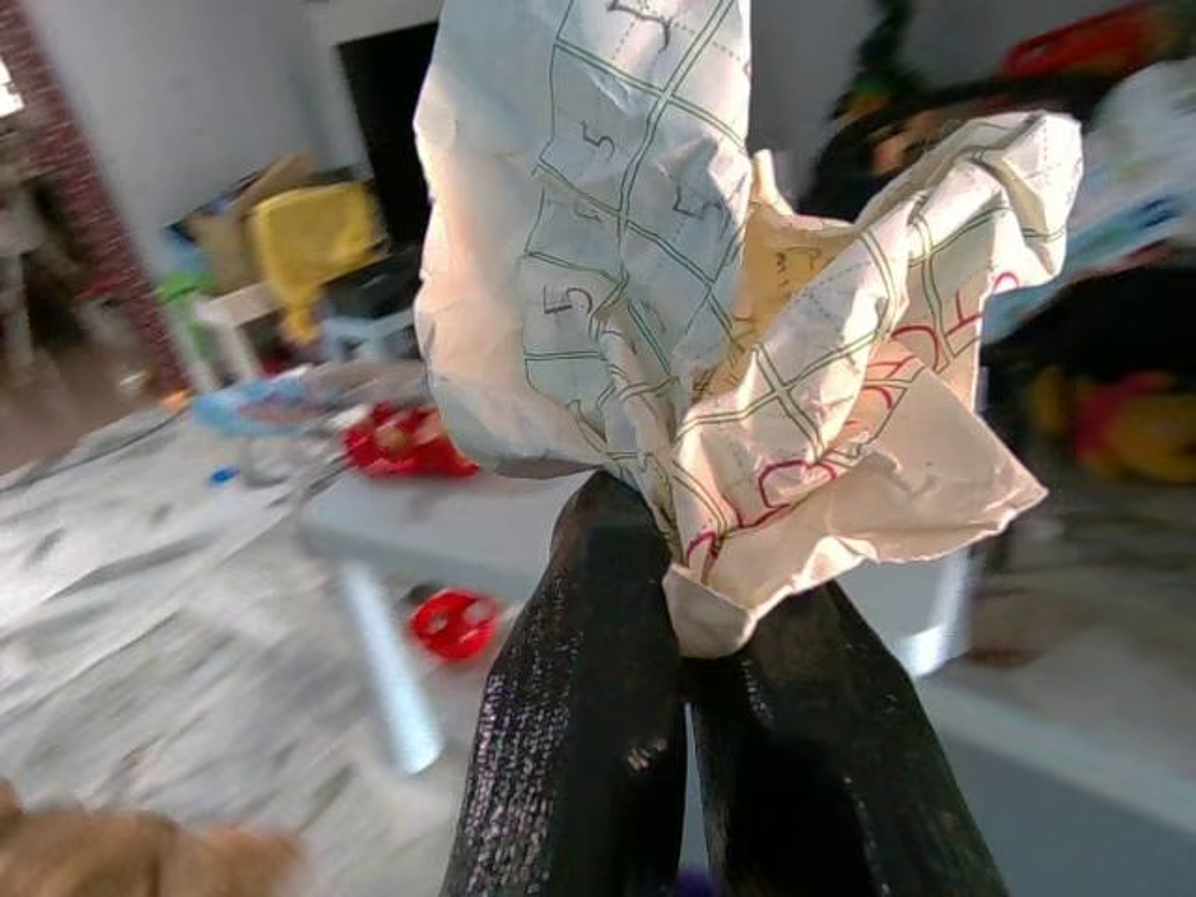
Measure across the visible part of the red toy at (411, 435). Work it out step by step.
Actual span ≈ 7.8 cm
Edges: (410, 476), (412, 411)
Span in the image = √((412 − 410)² + (476 − 411)²) = 65 px
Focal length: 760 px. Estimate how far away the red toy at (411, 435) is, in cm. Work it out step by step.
Depth = focal length × actual span / span in the image = 760 × 7.8 / 65 = 91.2 cm
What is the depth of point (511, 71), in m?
0.114
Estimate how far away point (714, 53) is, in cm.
9.1
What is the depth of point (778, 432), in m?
0.067
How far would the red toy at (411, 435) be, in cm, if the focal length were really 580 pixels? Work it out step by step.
Depth = focal length × actual span / span in the image = 580 × 7.8 / 65 = 69.6 cm
